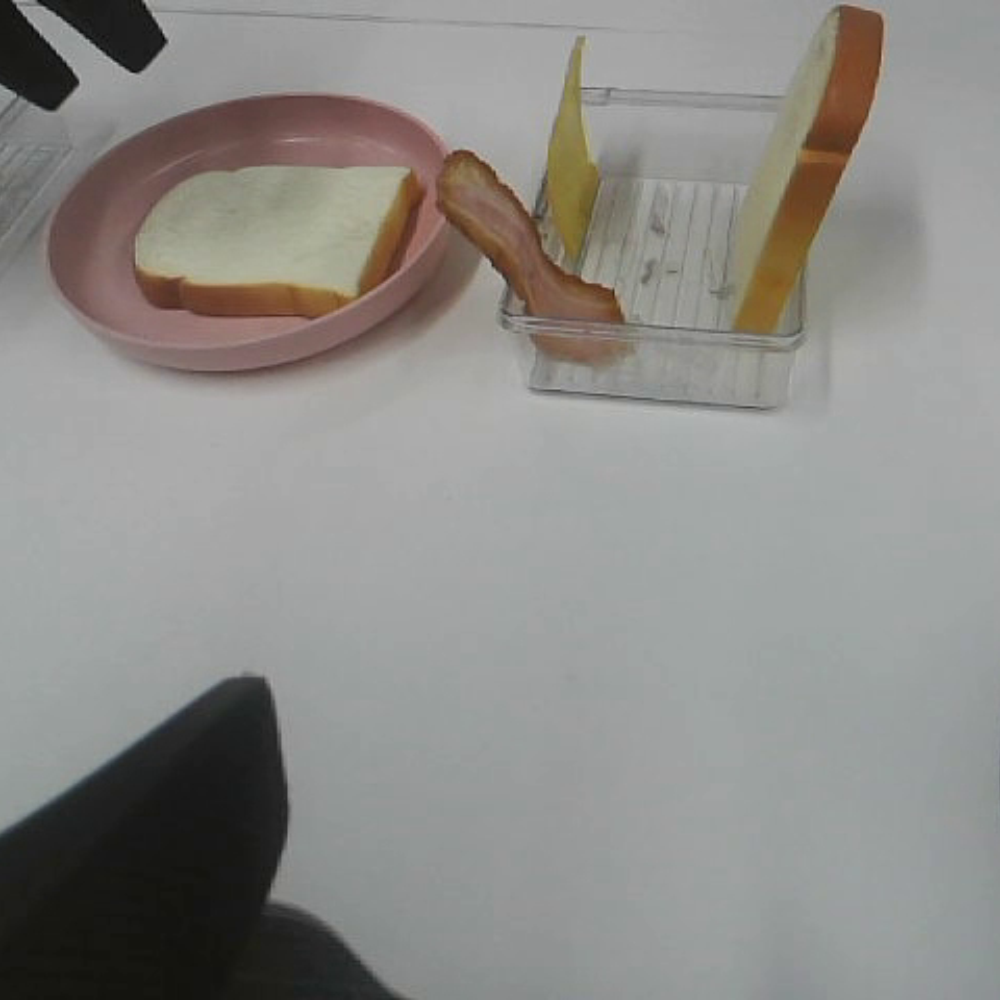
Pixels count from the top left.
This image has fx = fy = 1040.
- Tell me if the slice at (255, 240) would slide into a 25 cm opening without touching the sides.
Options: No | Yes
- Yes
- distance camera the slice at (255, 240)
Options: 209 cm | 52 cm | 104 cm | 26 cm
- 52 cm
- What depth does the camera see the bacon strip at (482, 207) at?
Options: 9 cm | 44 cm | 20 cm | 4 cm
- 44 cm
